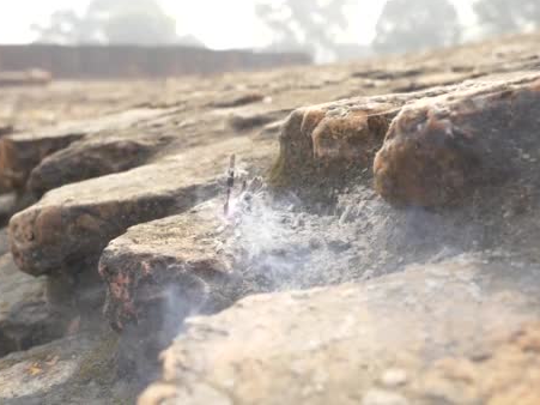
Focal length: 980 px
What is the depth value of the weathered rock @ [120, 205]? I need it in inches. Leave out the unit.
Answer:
30
